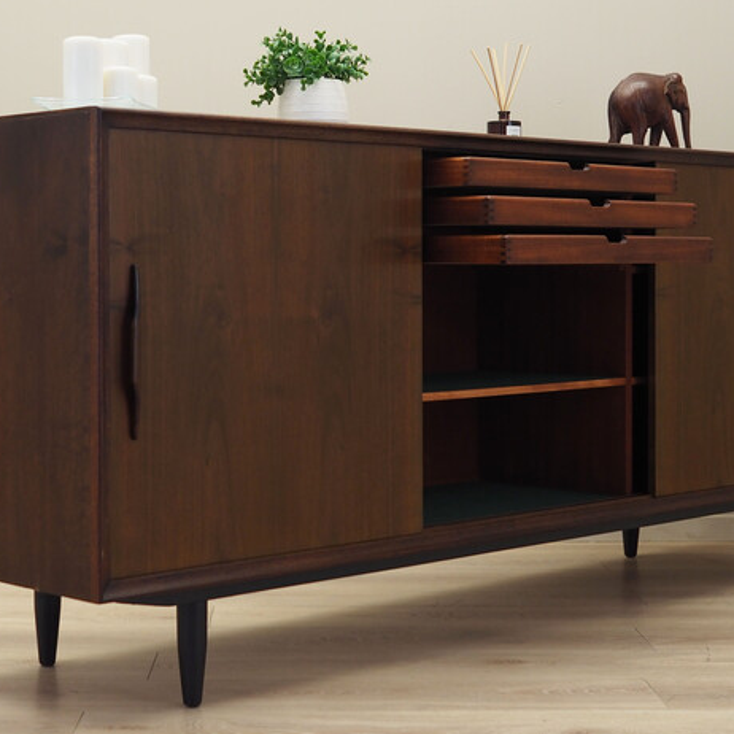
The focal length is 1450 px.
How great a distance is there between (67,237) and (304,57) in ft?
2.03

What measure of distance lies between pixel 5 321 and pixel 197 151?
0.37 m

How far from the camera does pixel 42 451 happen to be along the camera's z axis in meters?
2.02

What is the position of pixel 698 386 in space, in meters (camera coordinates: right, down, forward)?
(0.64, 0.04, 2.81)

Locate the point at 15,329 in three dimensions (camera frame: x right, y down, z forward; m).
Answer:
(-0.49, -0.05, 2.05)

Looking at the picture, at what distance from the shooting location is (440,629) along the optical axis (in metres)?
2.67

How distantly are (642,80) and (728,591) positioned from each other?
3.49 feet

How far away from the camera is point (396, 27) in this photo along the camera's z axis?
11.3ft

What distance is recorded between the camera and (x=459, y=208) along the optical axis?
7.60 ft

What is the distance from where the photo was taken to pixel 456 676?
236 cm

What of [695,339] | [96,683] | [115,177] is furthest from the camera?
[695,339]

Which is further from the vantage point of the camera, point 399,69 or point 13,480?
point 399,69

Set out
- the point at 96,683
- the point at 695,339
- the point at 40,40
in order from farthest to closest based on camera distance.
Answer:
the point at 40,40
the point at 695,339
the point at 96,683

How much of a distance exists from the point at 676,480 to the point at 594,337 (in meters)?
0.31

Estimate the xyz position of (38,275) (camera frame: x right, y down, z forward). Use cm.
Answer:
(-45, -13, 200)

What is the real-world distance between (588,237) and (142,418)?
0.91 meters

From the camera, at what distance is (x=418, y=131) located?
2279 mm

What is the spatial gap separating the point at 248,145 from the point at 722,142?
5.85ft

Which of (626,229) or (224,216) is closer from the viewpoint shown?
(224,216)

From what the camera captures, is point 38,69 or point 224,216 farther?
point 38,69

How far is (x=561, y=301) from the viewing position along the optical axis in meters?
2.87

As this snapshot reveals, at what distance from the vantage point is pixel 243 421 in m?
2.10

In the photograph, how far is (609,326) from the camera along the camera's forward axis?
2780 millimetres
